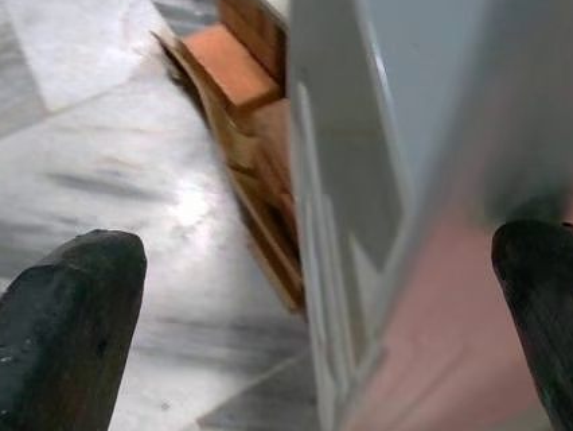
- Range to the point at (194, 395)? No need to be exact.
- It's about 75 centimetres away.
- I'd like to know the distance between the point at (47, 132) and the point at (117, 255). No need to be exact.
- The distance is about 99 centimetres.
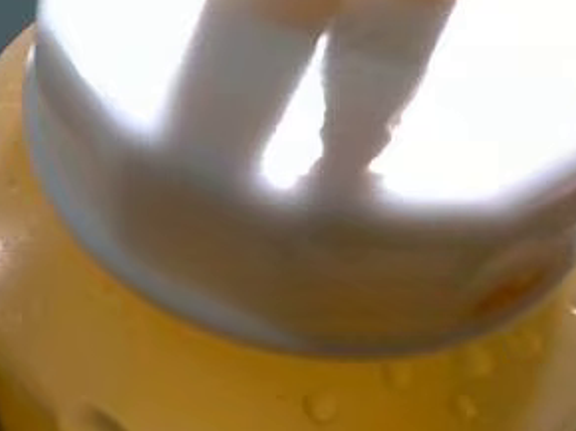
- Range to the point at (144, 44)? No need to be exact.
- It's about 5 centimetres away.
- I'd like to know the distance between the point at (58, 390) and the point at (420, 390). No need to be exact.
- The distance is about 3 centimetres.
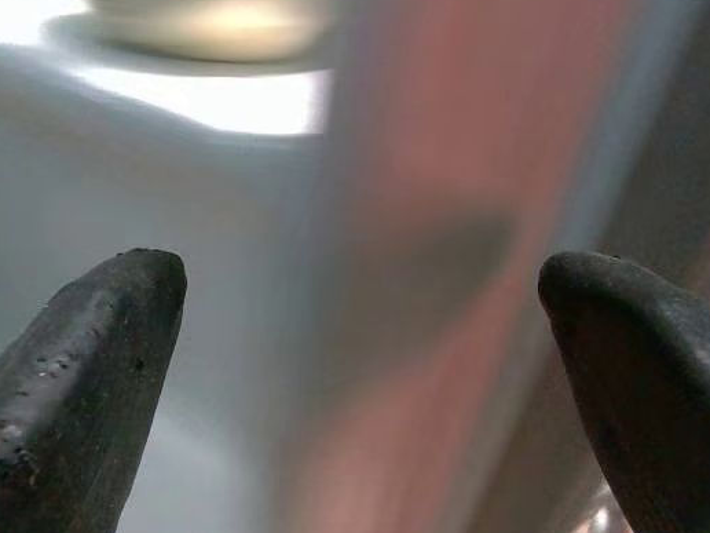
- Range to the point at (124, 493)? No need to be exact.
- It's about 8 centimetres away.
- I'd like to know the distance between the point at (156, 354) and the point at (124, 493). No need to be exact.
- The distance is about 2 centimetres.
